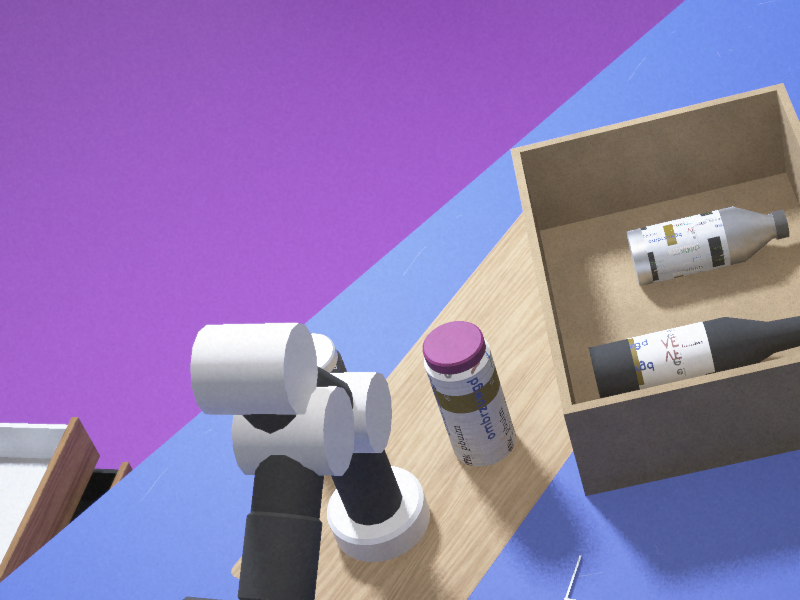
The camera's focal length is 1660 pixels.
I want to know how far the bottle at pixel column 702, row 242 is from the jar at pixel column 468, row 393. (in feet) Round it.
1
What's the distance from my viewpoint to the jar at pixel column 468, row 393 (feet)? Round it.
5
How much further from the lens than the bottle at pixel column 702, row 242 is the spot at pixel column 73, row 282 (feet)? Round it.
6
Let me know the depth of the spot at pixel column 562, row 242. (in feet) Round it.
6
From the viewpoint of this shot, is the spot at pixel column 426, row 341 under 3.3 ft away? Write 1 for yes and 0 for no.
0
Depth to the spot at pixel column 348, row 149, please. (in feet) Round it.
12
